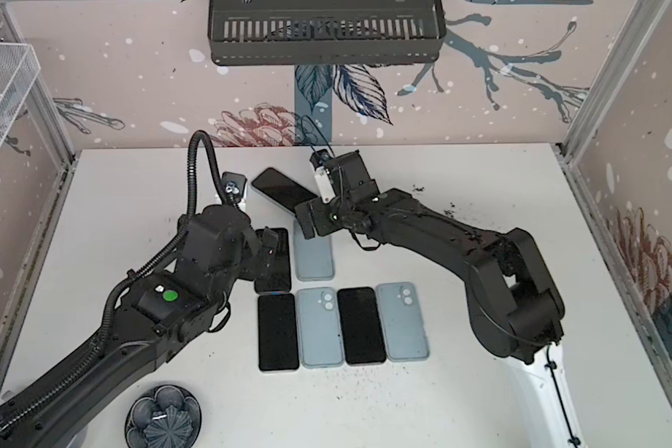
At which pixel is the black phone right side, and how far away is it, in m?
(358, 313), 0.969 m
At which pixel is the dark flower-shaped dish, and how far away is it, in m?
(162, 424), 0.837 m
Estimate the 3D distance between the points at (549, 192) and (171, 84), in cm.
86.8
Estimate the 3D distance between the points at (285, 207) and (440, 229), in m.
0.488
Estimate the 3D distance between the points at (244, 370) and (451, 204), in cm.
56.5
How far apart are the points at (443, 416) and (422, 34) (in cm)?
66.1
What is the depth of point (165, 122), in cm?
124.3
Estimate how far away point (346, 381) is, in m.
0.895
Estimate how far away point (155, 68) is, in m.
1.128
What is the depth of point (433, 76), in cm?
116.0
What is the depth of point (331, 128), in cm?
126.0
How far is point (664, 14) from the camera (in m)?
0.985
